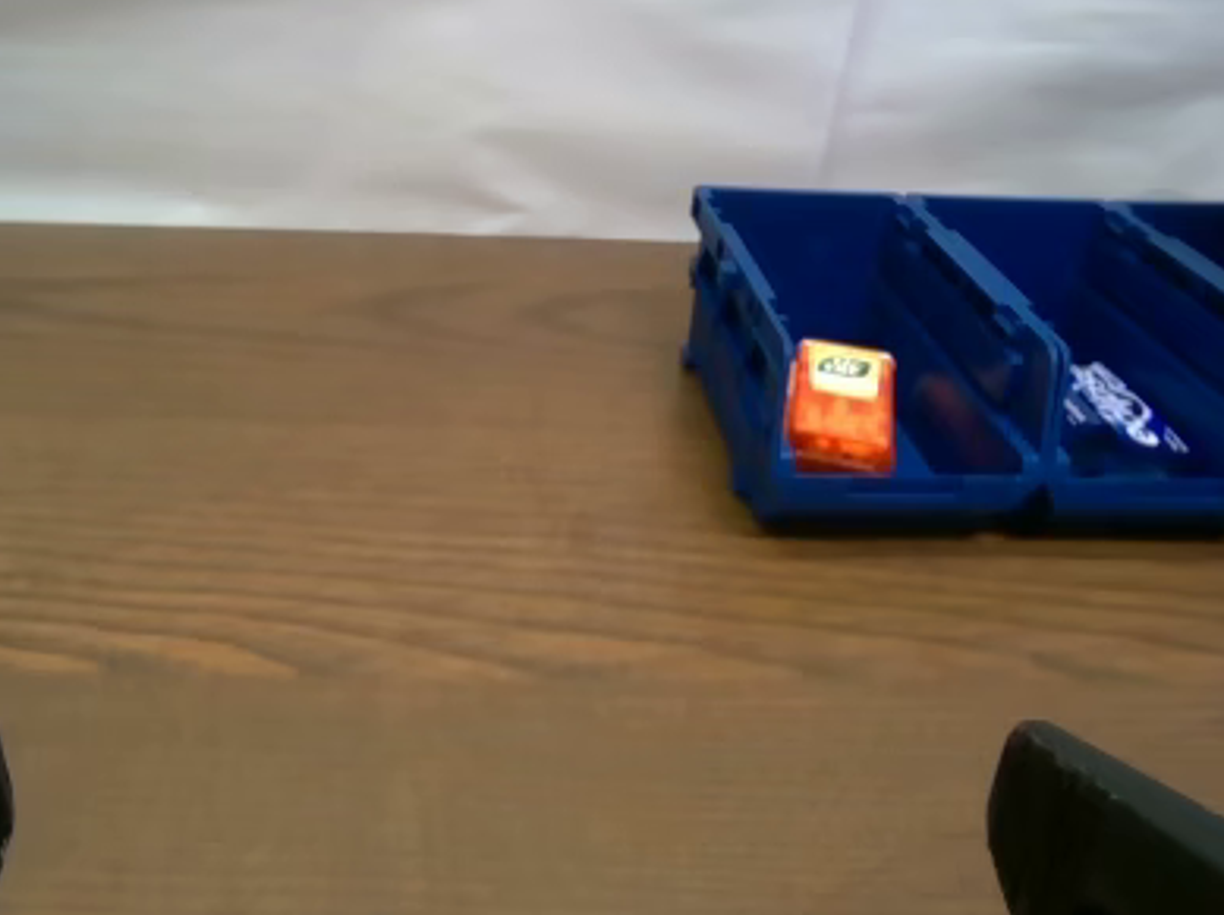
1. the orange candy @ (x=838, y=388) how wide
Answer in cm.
3.9 centimeters
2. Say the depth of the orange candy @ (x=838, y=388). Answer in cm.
39.2 centimeters
